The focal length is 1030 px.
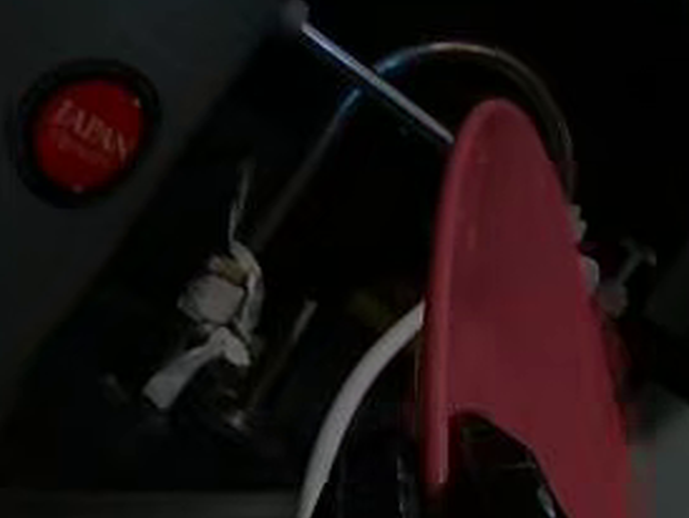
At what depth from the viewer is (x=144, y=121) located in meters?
0.327

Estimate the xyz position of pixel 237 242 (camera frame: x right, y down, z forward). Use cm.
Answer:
(-6.0, -0.9, 57.7)

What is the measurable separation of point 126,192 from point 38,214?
0.031m

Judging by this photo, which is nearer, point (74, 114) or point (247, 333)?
point (74, 114)

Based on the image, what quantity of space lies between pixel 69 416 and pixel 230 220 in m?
0.138

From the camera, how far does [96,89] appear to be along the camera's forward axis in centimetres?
31.1

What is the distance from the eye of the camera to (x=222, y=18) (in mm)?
332

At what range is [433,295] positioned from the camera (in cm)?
11.6

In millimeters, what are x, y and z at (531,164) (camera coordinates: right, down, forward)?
(37, -19, 203)

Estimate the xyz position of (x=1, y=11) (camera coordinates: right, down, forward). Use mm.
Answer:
(-98, -71, 293)

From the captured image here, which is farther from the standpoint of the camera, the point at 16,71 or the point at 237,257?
the point at 237,257

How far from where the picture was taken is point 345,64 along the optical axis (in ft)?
1.324

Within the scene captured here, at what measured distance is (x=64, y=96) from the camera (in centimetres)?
30.6

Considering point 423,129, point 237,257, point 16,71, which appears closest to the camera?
point 16,71

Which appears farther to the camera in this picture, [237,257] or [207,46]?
[237,257]

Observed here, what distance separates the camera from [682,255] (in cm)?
92.2

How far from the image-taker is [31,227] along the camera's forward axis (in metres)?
0.320

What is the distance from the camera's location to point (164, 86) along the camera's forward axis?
328mm

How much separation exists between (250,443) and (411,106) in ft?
1.043

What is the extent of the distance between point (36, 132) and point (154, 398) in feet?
0.898

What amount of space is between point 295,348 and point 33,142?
28.9 centimetres

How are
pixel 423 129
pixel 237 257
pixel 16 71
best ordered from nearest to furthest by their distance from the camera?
pixel 16 71 < pixel 423 129 < pixel 237 257

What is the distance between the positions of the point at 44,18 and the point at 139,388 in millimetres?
300
